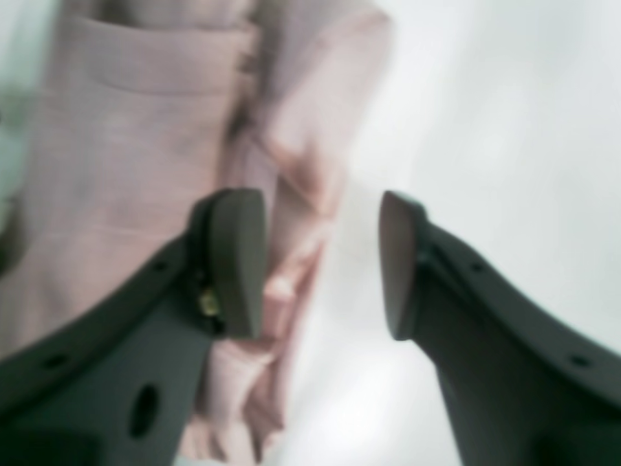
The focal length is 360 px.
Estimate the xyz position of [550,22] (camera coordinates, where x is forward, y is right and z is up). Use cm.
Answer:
(16.8, 11.7, 10.2)

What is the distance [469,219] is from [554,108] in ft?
0.214

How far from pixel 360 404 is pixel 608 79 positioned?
0.187 meters

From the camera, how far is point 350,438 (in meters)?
0.164

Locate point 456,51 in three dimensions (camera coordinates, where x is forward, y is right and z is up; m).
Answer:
(0.180, 0.075, 0.093)

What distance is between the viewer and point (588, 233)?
150mm

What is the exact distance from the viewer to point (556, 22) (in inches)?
6.56

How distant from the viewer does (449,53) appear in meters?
0.181

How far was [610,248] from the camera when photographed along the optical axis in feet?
0.480

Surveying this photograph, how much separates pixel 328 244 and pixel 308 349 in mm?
53

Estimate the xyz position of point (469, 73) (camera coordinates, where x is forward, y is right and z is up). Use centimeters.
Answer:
(17.7, 8.0, 8.1)

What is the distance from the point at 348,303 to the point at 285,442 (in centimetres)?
7.4

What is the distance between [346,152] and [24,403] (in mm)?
162

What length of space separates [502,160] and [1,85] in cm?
36.6

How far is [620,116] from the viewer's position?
0.502 ft

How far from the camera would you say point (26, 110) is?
0.271 m

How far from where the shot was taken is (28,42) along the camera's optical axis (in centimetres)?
28.6

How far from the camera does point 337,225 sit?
176 mm
